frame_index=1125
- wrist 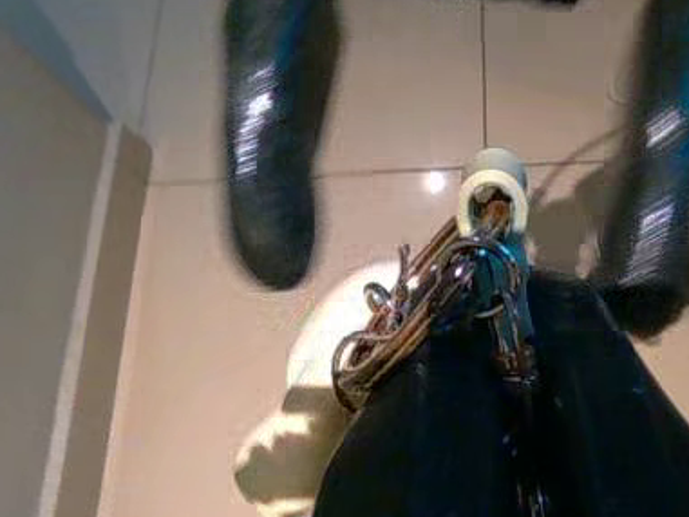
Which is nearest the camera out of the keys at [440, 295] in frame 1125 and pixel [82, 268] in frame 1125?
The keys at [440, 295] in frame 1125
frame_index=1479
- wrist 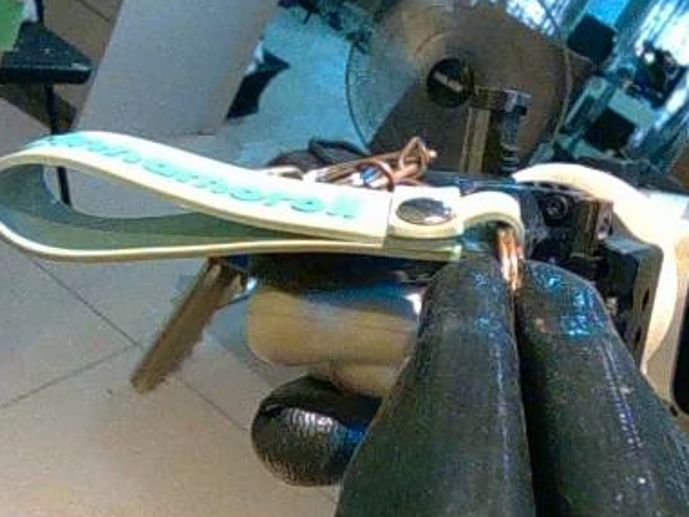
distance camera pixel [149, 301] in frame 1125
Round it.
102 cm
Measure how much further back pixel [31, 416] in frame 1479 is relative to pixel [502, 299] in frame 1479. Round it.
100 cm
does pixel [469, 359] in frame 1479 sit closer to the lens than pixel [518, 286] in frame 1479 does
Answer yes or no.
Yes
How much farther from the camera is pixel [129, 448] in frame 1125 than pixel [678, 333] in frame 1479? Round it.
82 cm
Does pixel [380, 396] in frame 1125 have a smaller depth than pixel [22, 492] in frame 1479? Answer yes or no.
Yes
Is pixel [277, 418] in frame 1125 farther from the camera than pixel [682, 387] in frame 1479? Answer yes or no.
Yes
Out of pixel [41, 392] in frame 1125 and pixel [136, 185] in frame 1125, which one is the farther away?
Pixel [136, 185] in frame 1125
